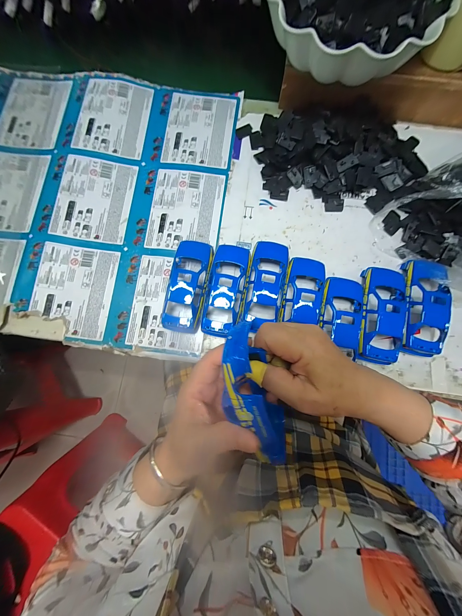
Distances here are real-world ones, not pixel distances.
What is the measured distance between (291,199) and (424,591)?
397mm

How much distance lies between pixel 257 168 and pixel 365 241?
200mm

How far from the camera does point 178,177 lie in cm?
35.7

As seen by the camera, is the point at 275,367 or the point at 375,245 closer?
the point at 275,367

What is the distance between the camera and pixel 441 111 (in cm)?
35.0

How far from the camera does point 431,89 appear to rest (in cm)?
32.6

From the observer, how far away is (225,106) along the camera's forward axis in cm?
38.0

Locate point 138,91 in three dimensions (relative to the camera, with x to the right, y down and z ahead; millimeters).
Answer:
(-156, -364, 377)

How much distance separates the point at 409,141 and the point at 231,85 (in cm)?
37.3

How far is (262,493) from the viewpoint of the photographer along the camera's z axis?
205 millimetres

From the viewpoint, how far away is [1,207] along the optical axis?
1.166ft

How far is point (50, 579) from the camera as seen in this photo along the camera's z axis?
20.4cm

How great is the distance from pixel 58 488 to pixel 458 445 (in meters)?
0.88

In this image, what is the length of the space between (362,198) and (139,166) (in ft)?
1.17

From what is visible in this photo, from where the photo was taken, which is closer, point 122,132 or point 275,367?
point 275,367

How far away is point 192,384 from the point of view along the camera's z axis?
202 mm

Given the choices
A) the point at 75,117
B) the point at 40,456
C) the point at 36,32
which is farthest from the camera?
the point at 40,456

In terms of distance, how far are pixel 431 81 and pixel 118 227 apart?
496 millimetres

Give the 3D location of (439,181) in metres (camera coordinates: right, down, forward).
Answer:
(0.297, -0.180, 0.320)

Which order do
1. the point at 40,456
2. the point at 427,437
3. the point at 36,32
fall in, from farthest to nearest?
the point at 40,456
the point at 36,32
the point at 427,437

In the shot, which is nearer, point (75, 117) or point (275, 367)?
point (275, 367)

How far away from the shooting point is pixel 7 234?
0.34m

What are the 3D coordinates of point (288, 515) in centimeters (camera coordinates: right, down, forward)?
(4.8, 17.3, 18.8)
